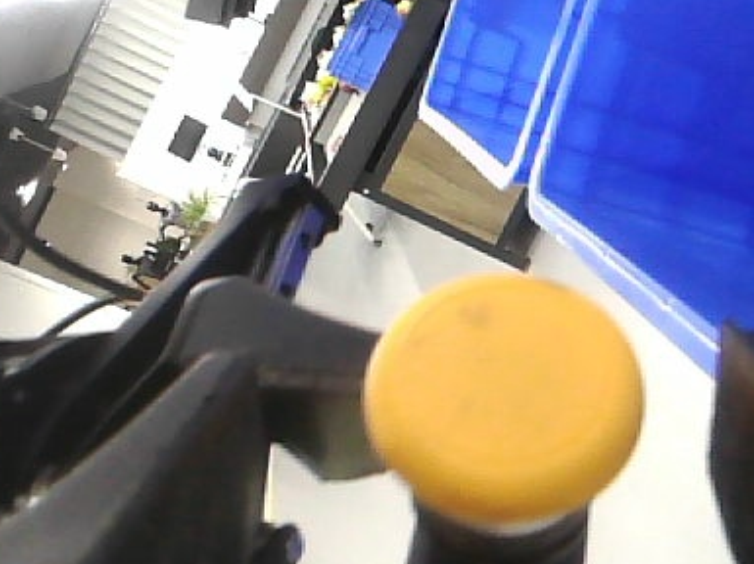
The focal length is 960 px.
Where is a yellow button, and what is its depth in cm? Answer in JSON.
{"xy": [504, 384], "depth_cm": 13.0}
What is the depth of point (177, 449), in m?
0.089
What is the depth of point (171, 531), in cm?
8.7
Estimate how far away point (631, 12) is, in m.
0.549
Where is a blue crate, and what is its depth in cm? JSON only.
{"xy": [721, 200], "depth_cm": 57.6}
